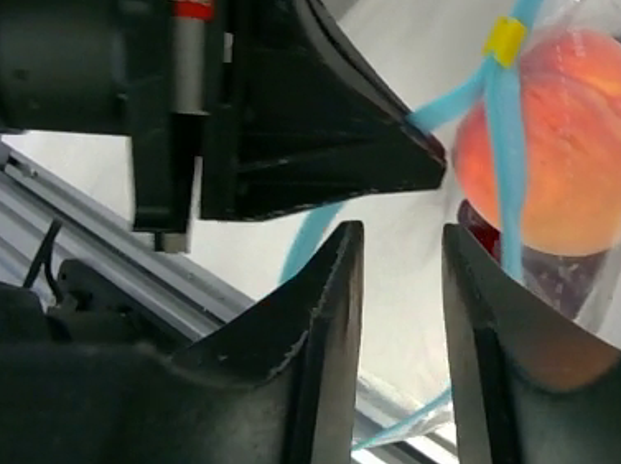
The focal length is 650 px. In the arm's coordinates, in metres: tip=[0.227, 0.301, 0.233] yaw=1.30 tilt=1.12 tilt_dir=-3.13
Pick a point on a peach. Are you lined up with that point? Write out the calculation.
Peach: pixel (597, 116)
Going straight down, the gripper lands at: (524, 247)
Gap right in the picture: about 0.027 m
Gap up in the picture: about 0.042 m
Picture right, in the arm's axes = (cos(yaw), sin(yaw)) = (cos(1.30), sin(1.30)) = (0.267, 0.964)
Picture up, in the arm's axes = (-sin(yaw), cos(yaw)) = (-0.964, 0.267)
Move = gap right * picture right + gap up * picture up = 0.027 * (0.267, 0.964) + 0.042 * (-0.964, 0.267) = (-0.033, 0.037) m
Goal = tip + move = (0.227, 0.301) + (-0.033, 0.037) = (0.194, 0.338) m
Length of the move = sqrt((-0.033)^2 + 0.037^2) = 0.050 m
Lined up (within 0.02 m)? 0.050 >= 0.02, so no
